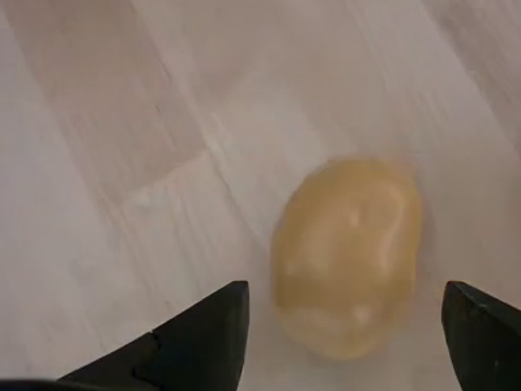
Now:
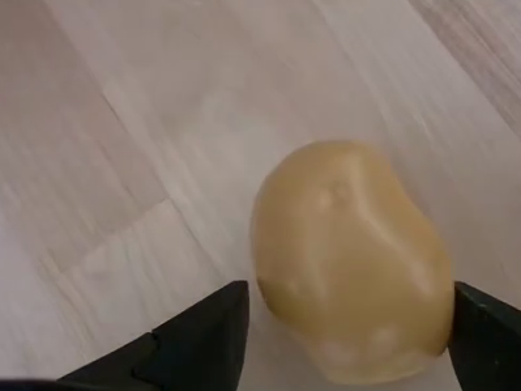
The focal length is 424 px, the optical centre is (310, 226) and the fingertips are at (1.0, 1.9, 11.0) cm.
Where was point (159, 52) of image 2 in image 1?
[212, 31]
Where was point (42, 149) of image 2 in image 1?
[105, 101]
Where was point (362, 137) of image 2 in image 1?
[375, 122]
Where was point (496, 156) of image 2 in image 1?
[485, 146]
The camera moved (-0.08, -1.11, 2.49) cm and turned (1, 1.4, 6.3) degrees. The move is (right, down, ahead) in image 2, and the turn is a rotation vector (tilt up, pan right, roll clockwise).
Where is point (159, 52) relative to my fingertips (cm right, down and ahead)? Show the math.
Match in image 1: (212, 31)
Lens distortion: small
Without the rotation = (212, 31) rotated by (-1, -1.4, -6.3) degrees = (181, 51)
Shift in x = 181 - 159 = 22 px
Pixels from centre = 181 - 310 = -129 px
Depth = (focal length * move right - pixels from centre * move ahead) / shift = (424 * (-0.08) - (-129) * 2.49) / 22 = (-33.92 - (-321.21)) / 22 = 287.29 / 22 = 13.1 cm
Right of the camera = (x - centre x) * depth / focal length = (159 - 310) * 13.1 / 424 = -4.7 cm
Down from the camera = (y - centre y) * depth / focal length = (52 - 226) * 13.1 / 424 = -5.4 cm
From the fingertips = (right, down, depth) - fingertips = (-4.7, -5.4, 13.1) - (1.0, 1.9, 11.0) = (-5.7, -7.3, 2.1) cm
Would the fingertips close on that exact spot? no
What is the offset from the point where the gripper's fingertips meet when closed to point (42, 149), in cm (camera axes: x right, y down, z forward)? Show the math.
Match in image 1: (105, 101)
Lens distortion: small
Without the rotation = (105, 101) rotated by (-1, -1.4, -6.3) degrees = (81, 131)
Shift in x = 81 - 42 = 39 px
Pixels from centre = 81 - 310 = -229 px
Depth = (focal length * move right - pixels from centre * move ahead) / shift = (424 * (-0.08) - (-229) * 2.49) / 39 = (-33.92 - (-570.21)) / 39 = 536.29 / 39 = 13.8 cm
Right of the camera = (x - centre x) * depth / focal length = (42 - 310) * 13.8 / 424 = -8.7 cm
Down from the camera = (y - centre y) * depth / focal length = (149 - 226) * 13.8 / 424 = -2.5 cm
From the fingertips = (right, down, depth) - fingertips = (-8.7, -2.5, 13.8) - (1.0, 1.9, 11.0) = (-9.7, -4.4, 2.8) cm
Would the fingertips close on that exact spot? no
